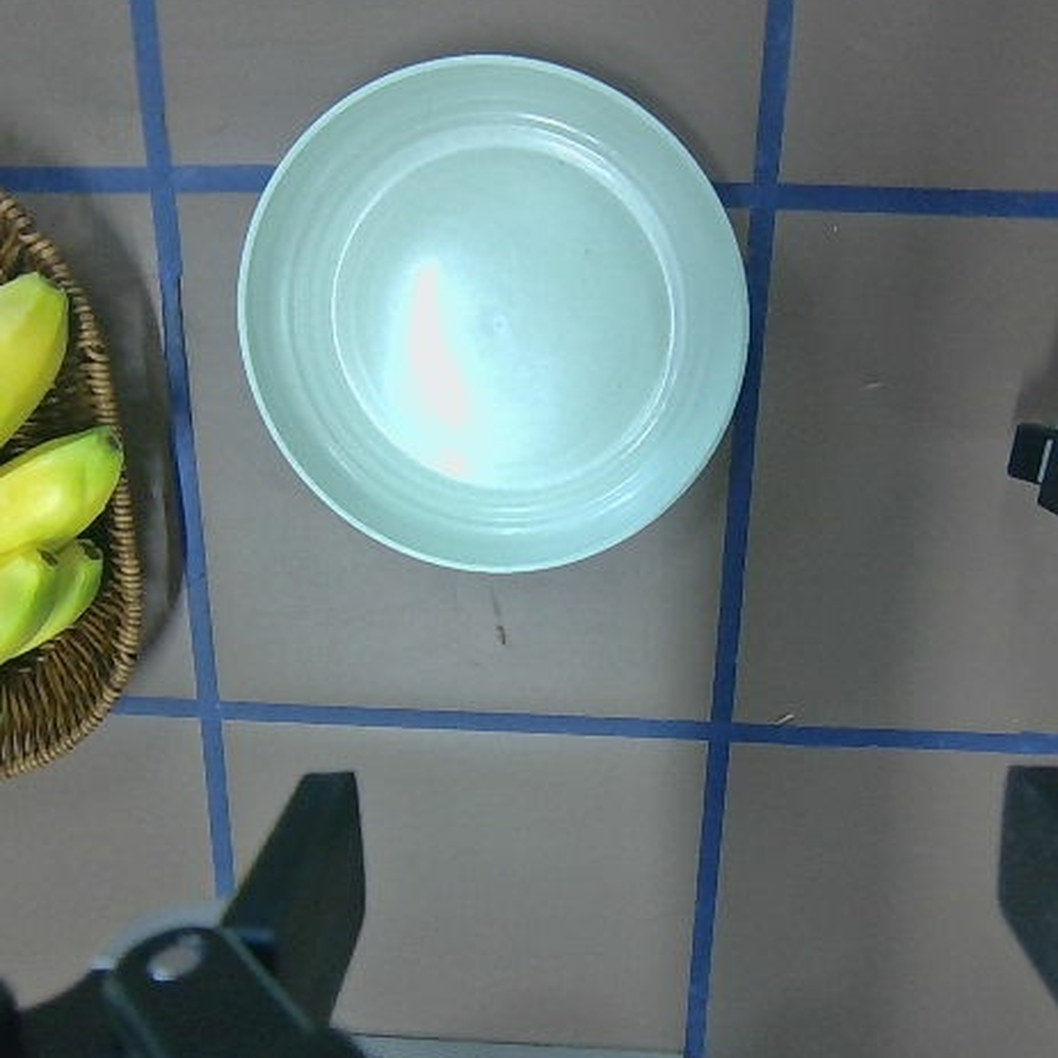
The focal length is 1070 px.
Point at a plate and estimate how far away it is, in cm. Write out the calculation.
Location: (497, 293)
Edges: (492, 55), (492, 570)
Size in the image = 570 − 55 = 515 px
Physical size ≈ 19.5 cm
Depth = focal length × physical size / size in the image = 1070 × 19.5 / 515 = 40.5 cm
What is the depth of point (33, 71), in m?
0.41
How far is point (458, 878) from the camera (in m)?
0.52
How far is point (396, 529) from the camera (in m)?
0.44
